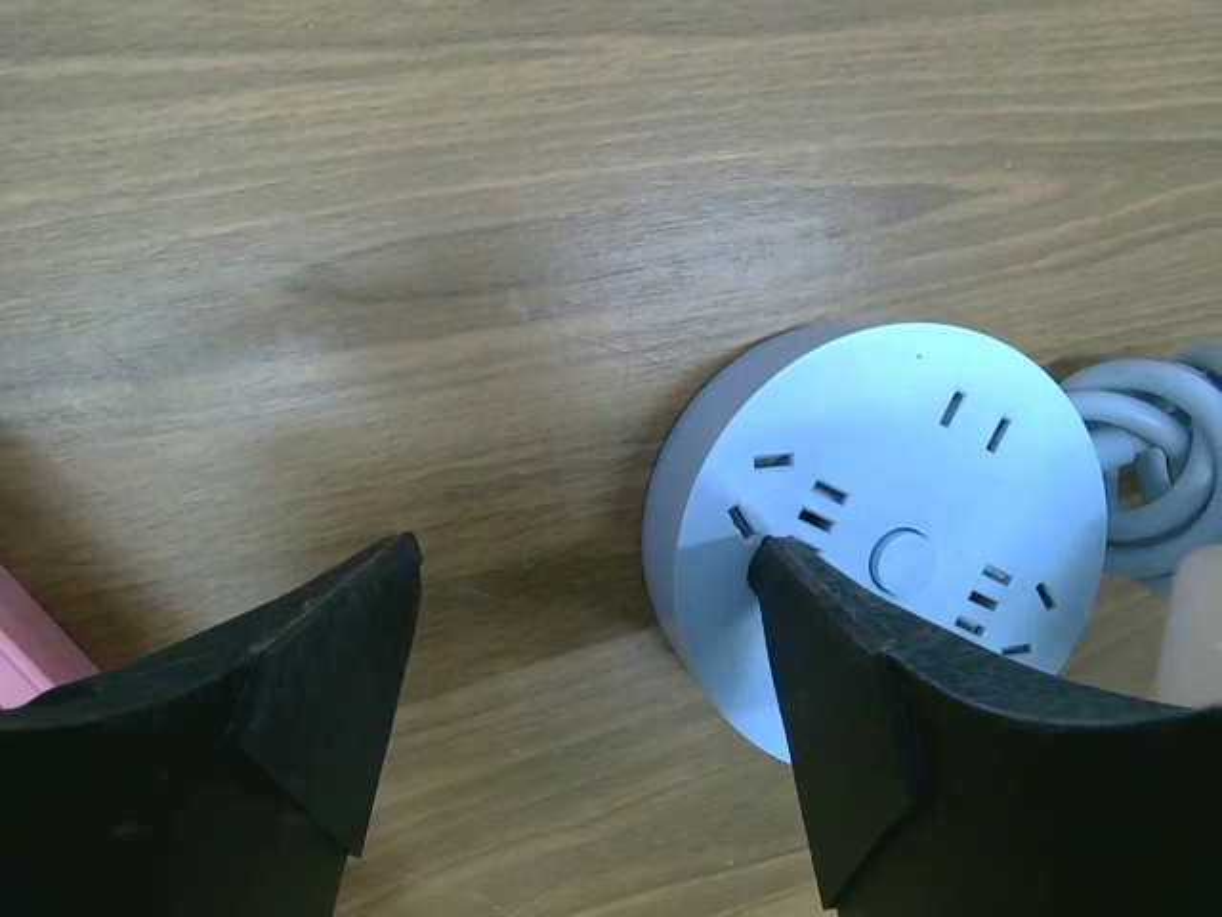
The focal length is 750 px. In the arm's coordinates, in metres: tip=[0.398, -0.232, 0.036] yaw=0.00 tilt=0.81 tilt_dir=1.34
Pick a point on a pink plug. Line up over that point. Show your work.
Pink plug: pixel (41, 658)
Spot straight below the gripper: (567, 531)
Offset right in the image ~ -0.095 m
Offset up in the image ~ -0.013 m
Image right, in the arm's axes = (cos(yaw), sin(yaw)) = (cos(0.00), sin(0.00)) = (1.000, 0.000)
Image up, in the arm's axes = (-sin(yaw), cos(yaw)) = (0.000, 1.000)
Move = offset right * image right + offset up * image up = -0.095 * (1.000, 0.000) + (-0.013) * (0.000, 1.000) = (-0.095, -0.013) m
New position = tip + move = (0.398, -0.232) + (-0.095, -0.013) = (0.303, -0.245) m
Distance to move = sqrt((-0.095)**2 + (-0.013)**2) = 0.096 m
Lined up before the move (within 0.02 m)? 0.096 >= 0.02, so no
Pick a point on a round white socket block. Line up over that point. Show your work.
Round white socket block: pixel (913, 449)
Spot straight below the gripper: (567, 531)
Offset right in the image ~ 0.066 m
Offset up in the image ~ 0.019 m
Image right, in the arm's axes = (cos(yaw), sin(yaw)) = (cos(0.00), sin(0.00)) = (1.000, 0.000)
Image up, in the arm's axes = (-sin(yaw), cos(yaw)) = (0.000, 1.000)
Move = offset right * image right + offset up * image up = 0.066 * (1.000, 0.000) + 0.019 * (0.000, 1.000) = (0.066, 0.019) m
New position = tip + move = (0.398, -0.232) + (0.066, 0.019) = (0.464, -0.213) m
Distance to move = sqrt(0.066**2 + 0.019**2) = 0.069 m
Lined up before the move (within 0.02 m)? 0.069 >= 0.02, so no
